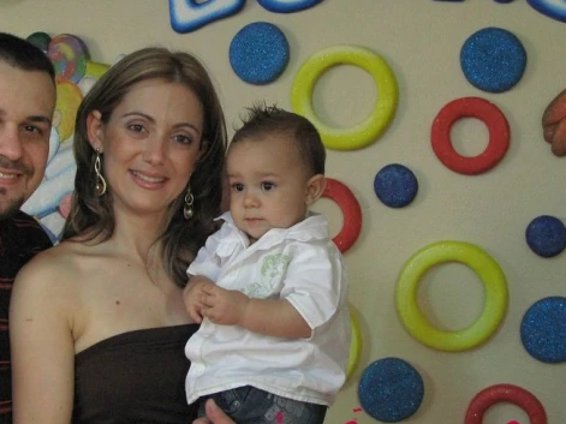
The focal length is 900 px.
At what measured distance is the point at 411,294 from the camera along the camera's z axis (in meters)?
2.76

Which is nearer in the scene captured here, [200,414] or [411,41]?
[200,414]

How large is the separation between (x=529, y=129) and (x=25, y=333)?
170 cm

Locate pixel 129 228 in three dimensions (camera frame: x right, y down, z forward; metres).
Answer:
(-0.32, 0.04, 1.87)

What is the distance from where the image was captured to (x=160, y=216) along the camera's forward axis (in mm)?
1903

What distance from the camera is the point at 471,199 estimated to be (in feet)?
9.07

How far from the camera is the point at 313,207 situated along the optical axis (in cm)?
288

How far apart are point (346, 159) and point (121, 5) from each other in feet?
3.27

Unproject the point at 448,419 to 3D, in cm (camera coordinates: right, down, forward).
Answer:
(50, 63, 276)

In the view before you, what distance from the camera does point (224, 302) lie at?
5.07 feet

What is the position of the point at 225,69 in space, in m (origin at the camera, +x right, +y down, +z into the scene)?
(-0.19, -0.48, 3.00)

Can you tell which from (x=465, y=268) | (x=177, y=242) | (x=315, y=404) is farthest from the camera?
(x=465, y=268)

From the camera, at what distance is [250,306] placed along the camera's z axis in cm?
154

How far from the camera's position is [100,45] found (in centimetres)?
316

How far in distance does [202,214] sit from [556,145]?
48.6 inches

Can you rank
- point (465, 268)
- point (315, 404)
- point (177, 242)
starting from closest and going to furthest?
point (315, 404), point (177, 242), point (465, 268)

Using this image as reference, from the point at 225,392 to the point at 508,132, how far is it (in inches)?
58.1

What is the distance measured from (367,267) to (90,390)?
4.41ft

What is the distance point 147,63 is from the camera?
182 centimetres

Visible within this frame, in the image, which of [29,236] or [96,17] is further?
[96,17]

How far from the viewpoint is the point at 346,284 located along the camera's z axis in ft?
5.48

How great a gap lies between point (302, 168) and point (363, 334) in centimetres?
122

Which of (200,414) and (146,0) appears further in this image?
(146,0)
